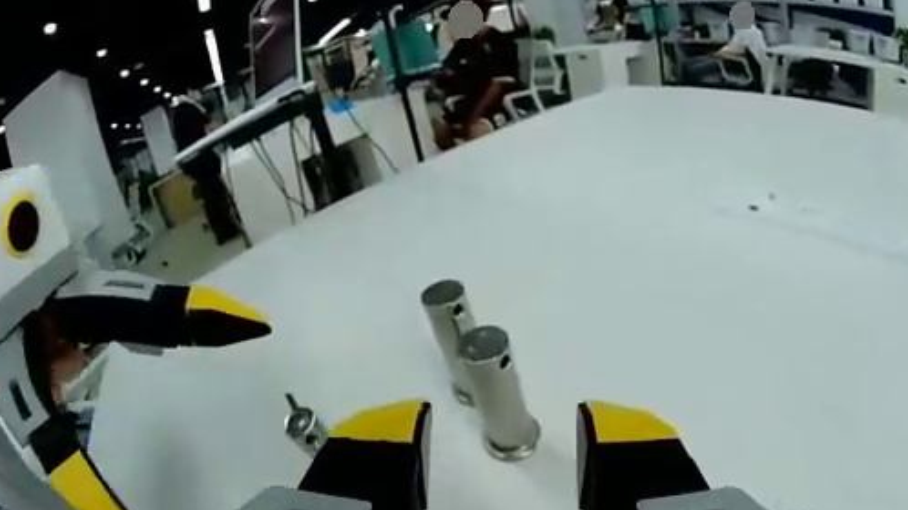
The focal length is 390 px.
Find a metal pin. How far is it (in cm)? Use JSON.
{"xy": [509, 427], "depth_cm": 14.0}
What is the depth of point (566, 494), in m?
0.128
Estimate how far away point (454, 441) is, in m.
0.164
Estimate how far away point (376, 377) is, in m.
0.213
